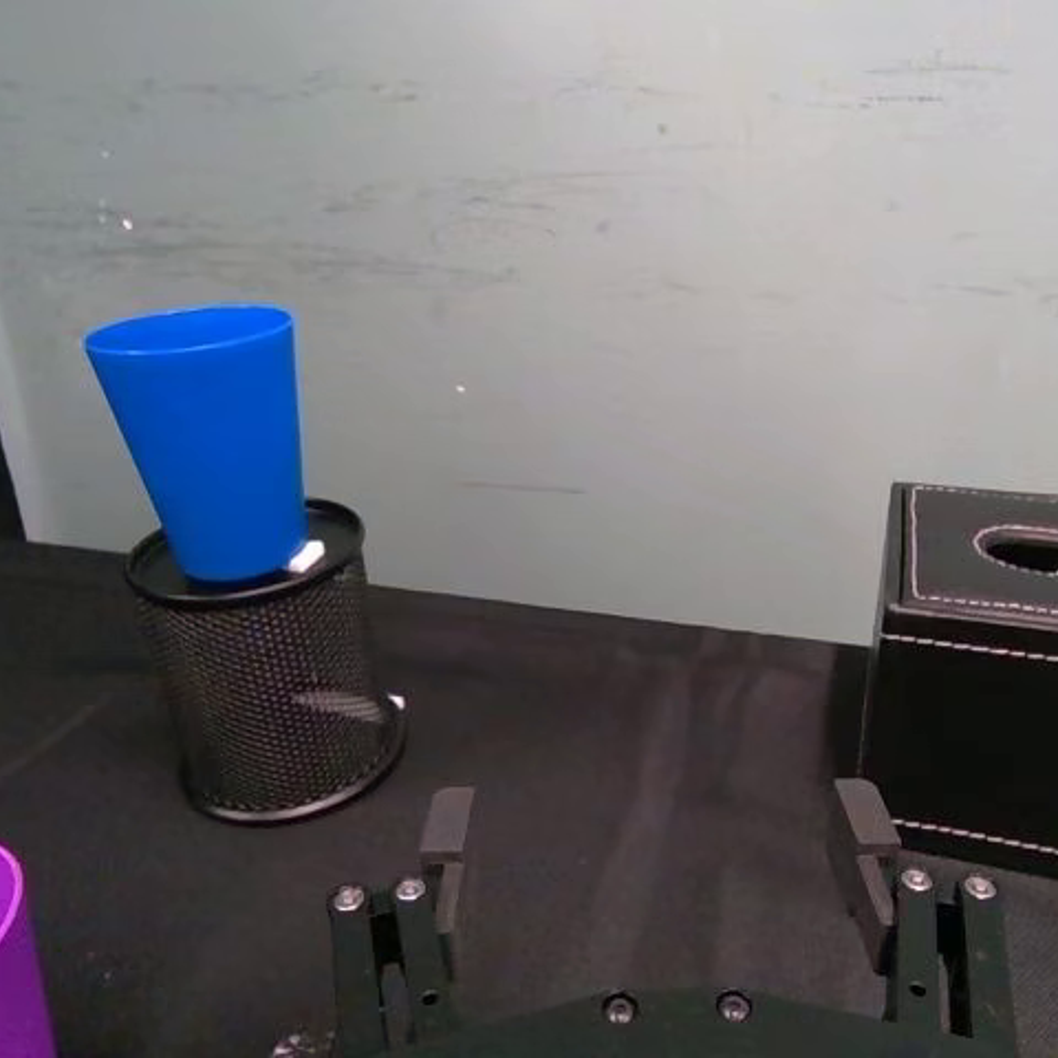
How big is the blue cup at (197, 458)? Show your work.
Physical size ≈ 9.4 cm
Edge pixels: (186, 309), (206, 579)
Apparent size = sqrt((206 - 186)^2 + (579 - 309)^2) = 271 px
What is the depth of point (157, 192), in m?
0.78
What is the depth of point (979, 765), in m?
0.28
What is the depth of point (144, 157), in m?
0.77
